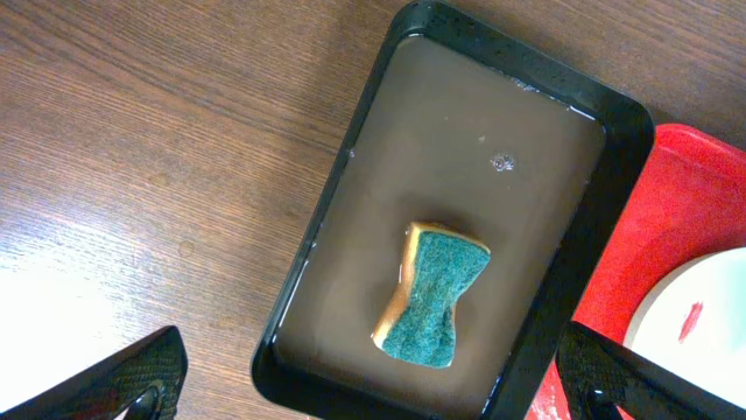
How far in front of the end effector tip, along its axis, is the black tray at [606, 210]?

Around 16.2 centimetres.

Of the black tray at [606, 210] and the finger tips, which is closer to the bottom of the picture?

The finger tips.

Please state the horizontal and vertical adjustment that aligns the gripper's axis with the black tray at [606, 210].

16.1 centimetres right, 4.2 centimetres down.

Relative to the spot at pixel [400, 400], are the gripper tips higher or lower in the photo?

Higher.

